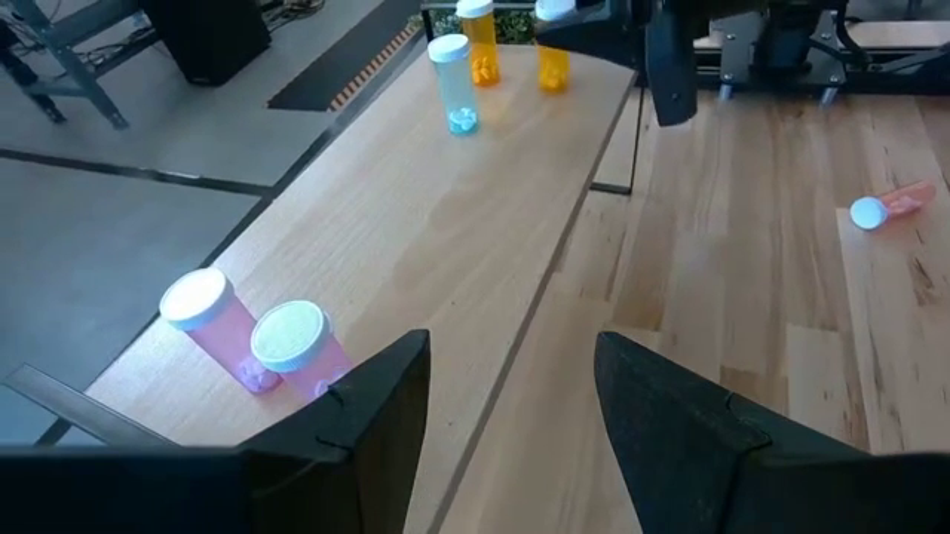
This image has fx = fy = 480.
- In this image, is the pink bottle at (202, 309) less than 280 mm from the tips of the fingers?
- yes
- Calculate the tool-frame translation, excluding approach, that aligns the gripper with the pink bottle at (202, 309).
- left: 115 mm, down: 20 mm
